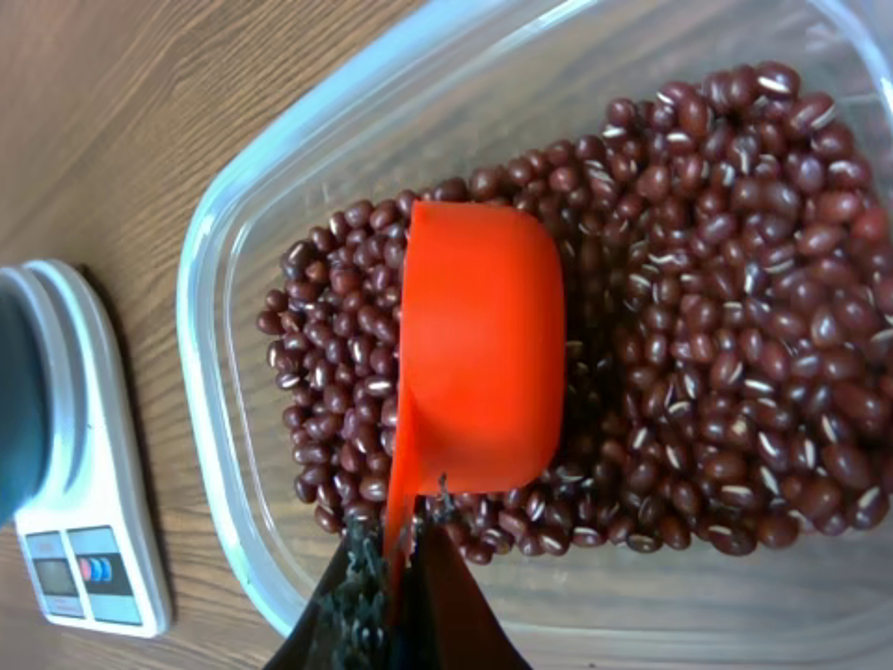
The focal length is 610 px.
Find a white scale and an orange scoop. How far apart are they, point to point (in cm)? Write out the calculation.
White scale: at (86, 533), depth: about 33.2 cm
Orange scoop: at (482, 281), depth: about 11.1 cm
Gap across the image: about 22.8 cm
Depth gap = 33.2 - 11.1 = 22.1 cm
Distance = sqrt(gap across the image^2 + depth gap^2) = sqrt(22.8^2 + 22.1^2) = 31.8 cm
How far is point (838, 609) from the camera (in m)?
0.131
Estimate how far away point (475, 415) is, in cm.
11.0
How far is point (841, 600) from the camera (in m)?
0.130
